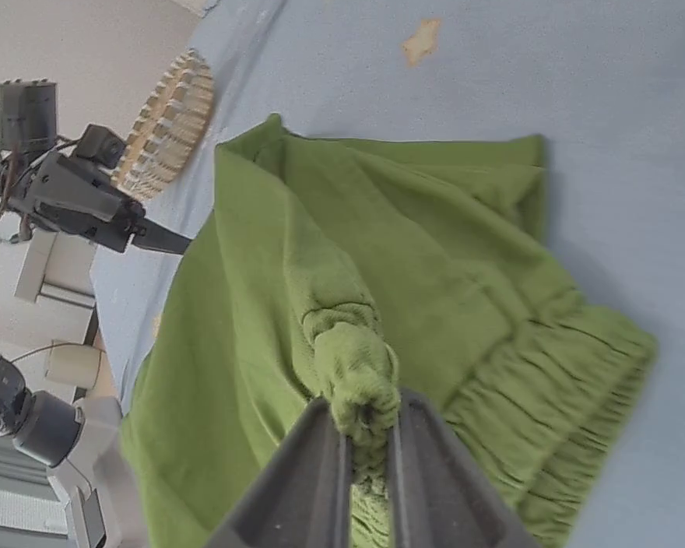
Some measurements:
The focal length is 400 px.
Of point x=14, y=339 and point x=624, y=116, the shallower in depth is point x=624, y=116.
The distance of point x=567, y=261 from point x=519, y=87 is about 8.9 cm.
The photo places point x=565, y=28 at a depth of 15.0 cm.
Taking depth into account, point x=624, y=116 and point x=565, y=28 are 6.1 cm apart.
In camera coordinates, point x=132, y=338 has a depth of 53.0 cm.
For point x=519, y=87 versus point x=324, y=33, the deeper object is point x=324, y=33.
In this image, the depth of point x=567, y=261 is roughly 13.4 cm.
